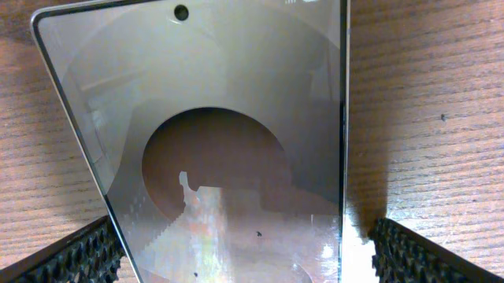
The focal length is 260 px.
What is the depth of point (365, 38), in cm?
7.0
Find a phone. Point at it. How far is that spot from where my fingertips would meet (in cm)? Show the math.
Where the fingertips would meet: at (250, 232), depth ≈ 9.5 cm
Phone: at (201, 82), depth ≈ 6.7 cm
Forward = object depth − fingertip depth = 6.7 − 9.5 = -2.8 cm
Right of the fingertips ≈ -1.2 cm
Down from the fingertips ≈ -4.9 cm
Distance = √(forward² + right² + down²) = √((-2.8)² + (-1.2)² + (-4.9)²) = 5.8 cm
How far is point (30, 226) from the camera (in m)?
0.098
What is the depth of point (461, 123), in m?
0.079
